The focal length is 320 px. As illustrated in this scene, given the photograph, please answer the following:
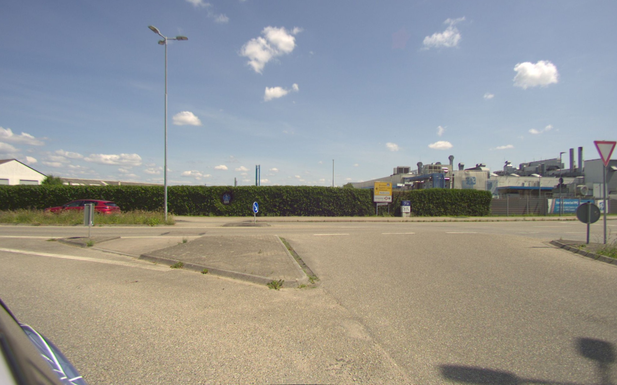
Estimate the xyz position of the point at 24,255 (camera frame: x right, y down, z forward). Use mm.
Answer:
(-7568, 1698, 8698)

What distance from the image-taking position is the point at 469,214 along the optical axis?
99.5 ft

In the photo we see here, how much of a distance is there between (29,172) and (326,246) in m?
72.1

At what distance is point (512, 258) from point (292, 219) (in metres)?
18.9

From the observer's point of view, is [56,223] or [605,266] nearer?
[605,266]

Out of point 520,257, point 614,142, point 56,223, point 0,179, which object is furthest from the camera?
point 0,179

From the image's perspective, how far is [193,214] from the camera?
25.9m

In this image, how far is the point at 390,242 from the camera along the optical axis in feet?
37.7

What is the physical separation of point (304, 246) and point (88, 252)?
6.38 metres

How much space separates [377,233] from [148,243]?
9650 millimetres

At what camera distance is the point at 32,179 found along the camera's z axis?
6047 cm

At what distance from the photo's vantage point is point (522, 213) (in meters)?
32.4

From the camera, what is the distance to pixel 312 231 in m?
15.6

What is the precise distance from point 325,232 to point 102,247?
8954mm

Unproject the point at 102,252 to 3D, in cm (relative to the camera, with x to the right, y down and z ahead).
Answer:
(-580, 172, 926)

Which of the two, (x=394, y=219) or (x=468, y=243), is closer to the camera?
(x=468, y=243)

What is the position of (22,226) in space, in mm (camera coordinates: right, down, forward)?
(-14050, 1700, 16007)

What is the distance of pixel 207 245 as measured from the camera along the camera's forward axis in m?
9.71

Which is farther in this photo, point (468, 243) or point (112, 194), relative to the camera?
point (112, 194)

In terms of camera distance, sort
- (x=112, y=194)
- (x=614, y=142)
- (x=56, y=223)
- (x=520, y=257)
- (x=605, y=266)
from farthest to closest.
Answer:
1. (x=112, y=194)
2. (x=56, y=223)
3. (x=614, y=142)
4. (x=520, y=257)
5. (x=605, y=266)

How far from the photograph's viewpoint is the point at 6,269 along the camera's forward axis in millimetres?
7002

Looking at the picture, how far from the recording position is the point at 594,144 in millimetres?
8975

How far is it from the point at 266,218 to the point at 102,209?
11542 millimetres
